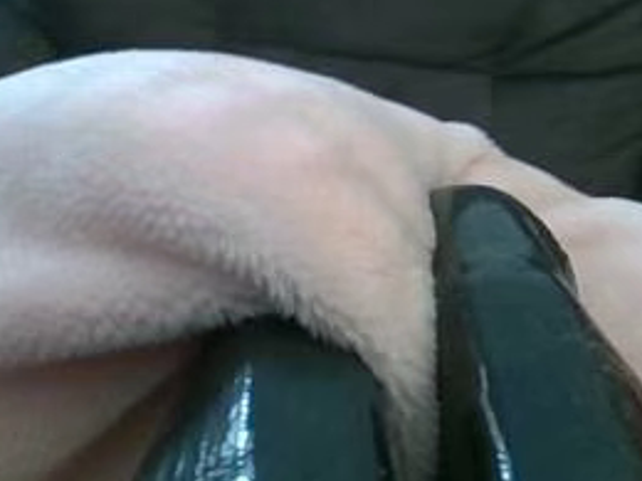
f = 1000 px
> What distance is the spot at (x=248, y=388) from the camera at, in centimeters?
6.3 cm
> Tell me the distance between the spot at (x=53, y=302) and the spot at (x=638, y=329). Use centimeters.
5.3 cm
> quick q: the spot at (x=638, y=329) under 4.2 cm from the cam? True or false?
False
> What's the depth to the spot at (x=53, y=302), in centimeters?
6.9 cm
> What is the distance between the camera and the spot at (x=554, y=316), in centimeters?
7.0 cm
